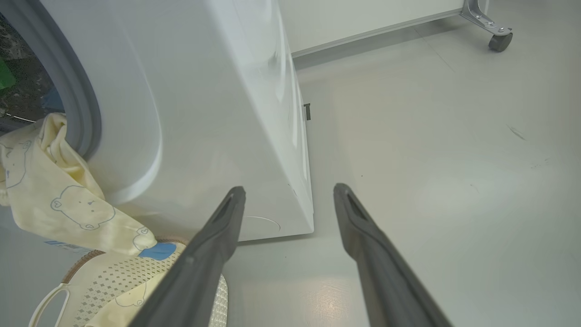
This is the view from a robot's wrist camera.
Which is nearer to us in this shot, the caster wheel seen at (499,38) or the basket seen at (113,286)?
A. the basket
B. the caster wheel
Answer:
A
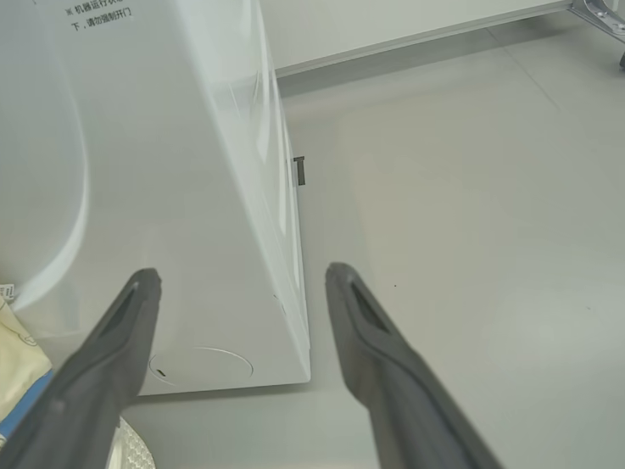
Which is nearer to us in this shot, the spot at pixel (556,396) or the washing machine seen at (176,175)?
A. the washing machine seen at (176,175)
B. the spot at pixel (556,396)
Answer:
A
